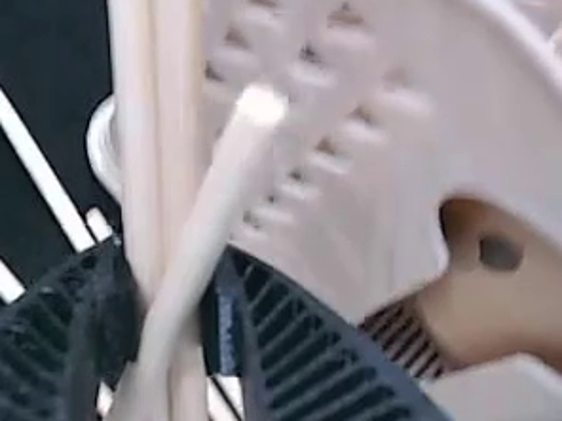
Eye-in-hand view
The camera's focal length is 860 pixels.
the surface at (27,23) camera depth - 27.5 cm
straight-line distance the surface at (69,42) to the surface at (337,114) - 13.4 cm
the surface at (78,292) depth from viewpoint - 11.8 cm
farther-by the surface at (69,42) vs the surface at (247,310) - 16.1 cm
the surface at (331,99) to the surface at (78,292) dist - 7.8 cm
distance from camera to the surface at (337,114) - 17.8 cm
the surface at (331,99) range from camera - 17.7 cm
